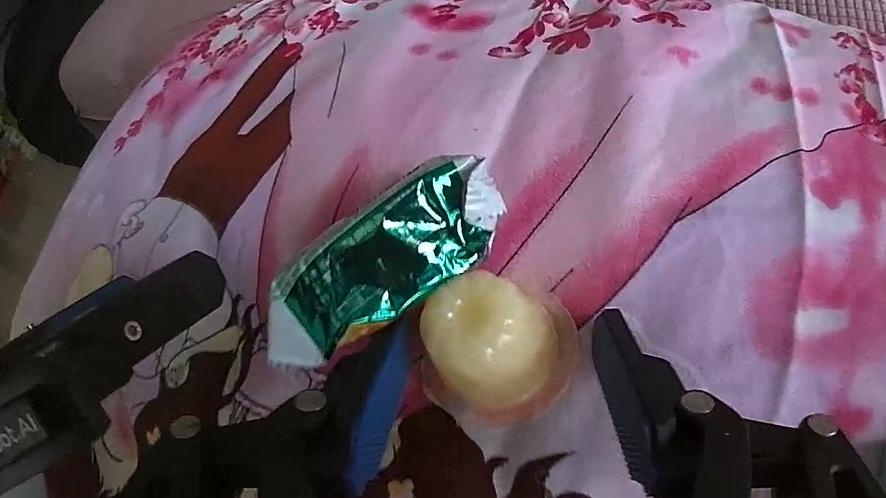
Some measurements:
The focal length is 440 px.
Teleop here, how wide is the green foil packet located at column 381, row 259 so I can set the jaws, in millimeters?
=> Maybe 26 millimeters.
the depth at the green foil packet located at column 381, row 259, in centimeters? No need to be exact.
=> Its depth is about 10 centimeters.
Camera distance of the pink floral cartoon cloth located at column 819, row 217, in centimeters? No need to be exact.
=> Roughly 12 centimeters.
